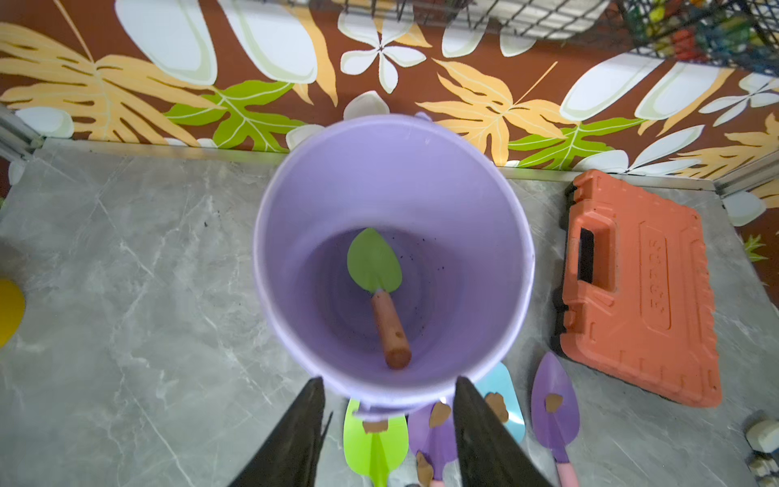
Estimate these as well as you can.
Input: Say the move that gets the fingers lined up with the bucket at x=379, y=168.
A. left: 0.8 centimeters, up: 2.7 centimeters
B. left: 0.8 centimeters, down: 2.7 centimeters
Output: A. left: 0.8 centimeters, up: 2.7 centimeters
Input: Tell me the sideways offset of the orange-red plastic case at x=641, y=291 relative to the end effector.
A. left: 33.0 centimeters
B. right: 33.0 centimeters
Output: B. right: 33.0 centimeters
Input: In gripper-forward terms, how far away is the bucket at x=379, y=168 from the tips?
A. 20.4 centimeters
B. 11.7 centimeters
Output: A. 20.4 centimeters
Input: How far forward, along the gripper's axis, is the orange-red plastic case at x=641, y=291 from the tips of the jaws?
A. 12.0 centimeters
B. 22.5 centimeters
C. 6.4 centimeters
Output: B. 22.5 centimeters
